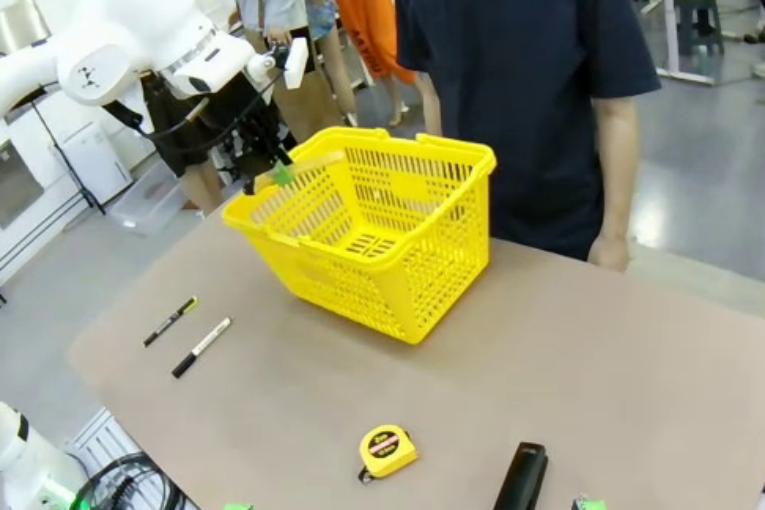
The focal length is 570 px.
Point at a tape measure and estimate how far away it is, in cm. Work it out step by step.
Position in the image: (386, 450)
Endpoints: (363, 461), (409, 438)
Size in the image = √((409 − 363)² + (461 − 438)²) = 51 px
Real size ≈ 6.1 cm
Depth = focal length × real size ÷ size in the image = 570 × 6.1 ÷ 51 = 68.2 cm
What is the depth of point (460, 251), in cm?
75.8
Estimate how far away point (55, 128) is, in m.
3.38
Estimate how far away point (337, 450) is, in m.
0.71
